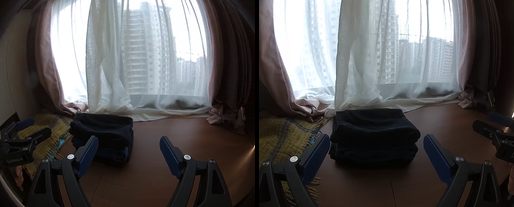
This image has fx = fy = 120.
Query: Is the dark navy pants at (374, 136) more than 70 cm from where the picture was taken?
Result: No
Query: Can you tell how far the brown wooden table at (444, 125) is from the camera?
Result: Approximately 55.4 cm.
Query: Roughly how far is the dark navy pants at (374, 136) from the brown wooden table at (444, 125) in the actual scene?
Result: It's about 41.8 cm.
